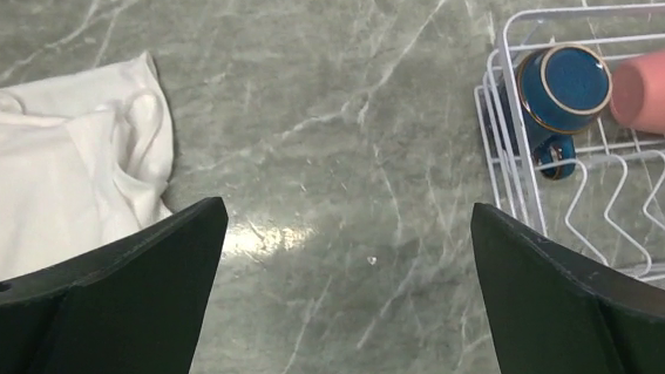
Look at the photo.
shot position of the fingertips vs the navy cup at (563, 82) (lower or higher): Lower.
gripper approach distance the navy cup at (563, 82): 14.6 centimetres.
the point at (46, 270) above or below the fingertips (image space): Below.
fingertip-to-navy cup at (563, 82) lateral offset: Right by 13.2 centimetres.
